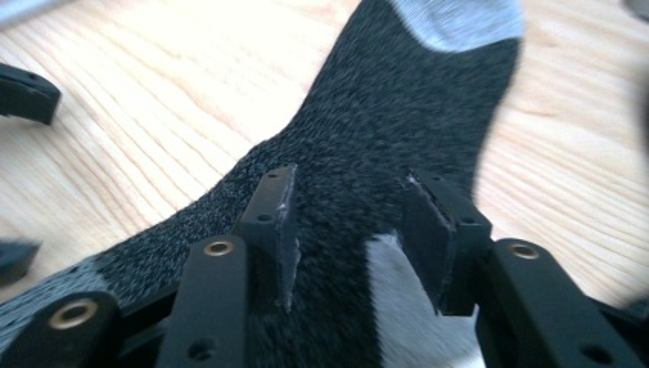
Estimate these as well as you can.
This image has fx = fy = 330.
**Let me know the depth of pixel (264, 79).**
18.3 centimetres.

**How much larger is the depth of pixel (452, 26) than that of the sock seen at (383, 129)?**
3.3 centimetres.

**Is the camera more than 6 centimetres away from pixel (417, 206)? Yes or no?**
Yes.

**Are the camera and pixel (531, 37) separated by more than 9.3 centimetres? Yes or no?**
Yes.

